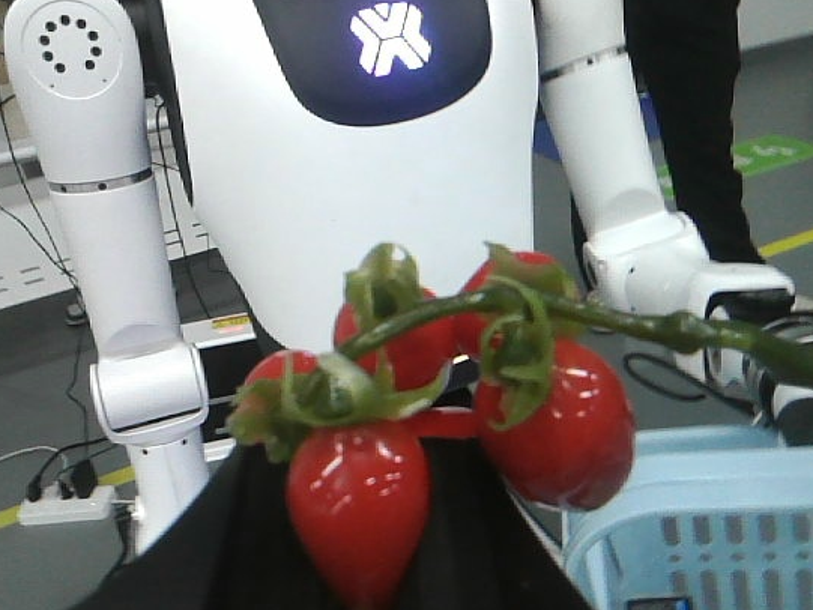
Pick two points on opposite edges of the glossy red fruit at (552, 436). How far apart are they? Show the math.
Actual span ≈ 2.0 cm
Opposite edges: (497, 467), (625, 397)
Span in pixels = √((625 − 497)² + (467 − 397)²) = 146 px
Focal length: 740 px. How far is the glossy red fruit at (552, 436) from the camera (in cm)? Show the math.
Depth = focal length × actual span / span in pixels = 740 × 2.0 / 146 = 10.1 cm
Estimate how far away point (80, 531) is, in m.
1.798
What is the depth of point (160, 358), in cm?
68.3
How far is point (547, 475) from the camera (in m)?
0.100
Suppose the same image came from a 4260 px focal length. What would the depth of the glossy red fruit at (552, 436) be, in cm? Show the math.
Depth = focal length × actual span / span in pixels = 4260 × 2.0 / 146 = 58.4 cm
